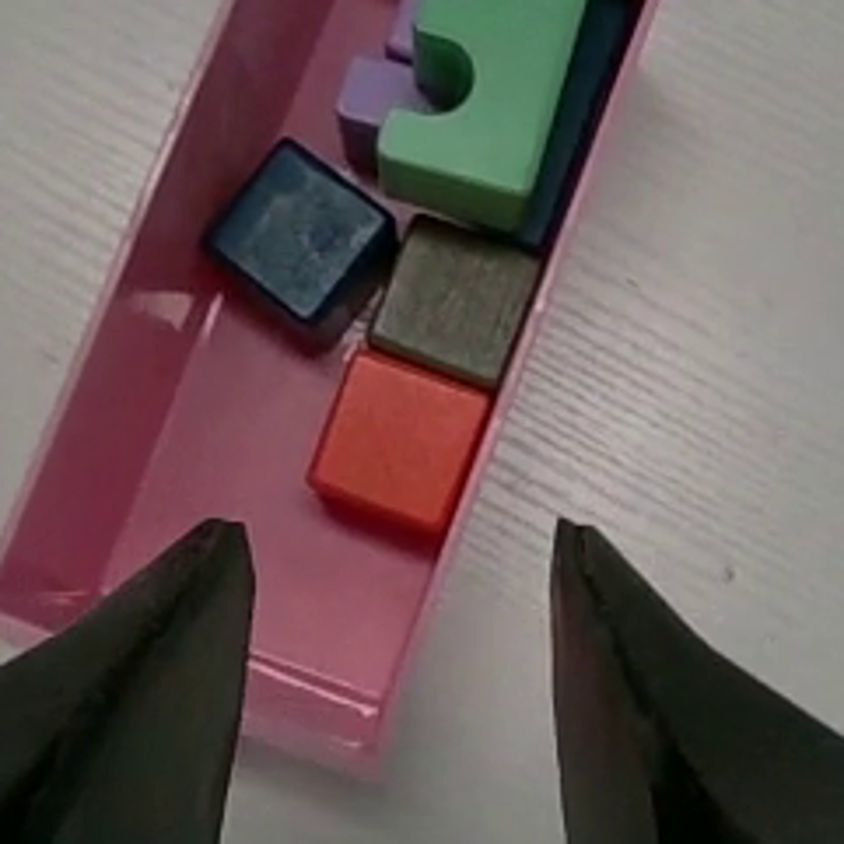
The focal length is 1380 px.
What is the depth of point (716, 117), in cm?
31.8
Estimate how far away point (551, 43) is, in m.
0.252
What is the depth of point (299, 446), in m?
0.305
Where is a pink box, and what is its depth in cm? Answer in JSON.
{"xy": [187, 422], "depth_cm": 30.5}
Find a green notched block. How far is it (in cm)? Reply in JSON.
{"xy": [499, 26], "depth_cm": 25.2}
